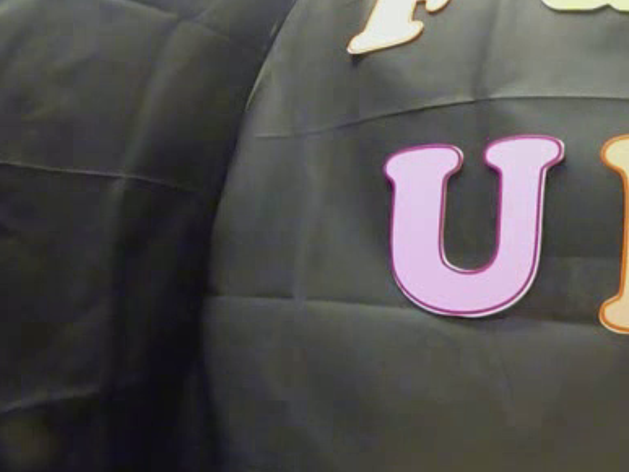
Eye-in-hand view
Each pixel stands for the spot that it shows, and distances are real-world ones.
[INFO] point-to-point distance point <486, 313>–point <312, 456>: 432 mm
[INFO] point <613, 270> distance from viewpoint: 615 mm
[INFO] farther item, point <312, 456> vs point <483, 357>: point <312, 456>
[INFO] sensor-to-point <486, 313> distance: 718 mm
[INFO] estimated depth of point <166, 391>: 1021 mm
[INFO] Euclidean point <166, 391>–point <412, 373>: 529 mm
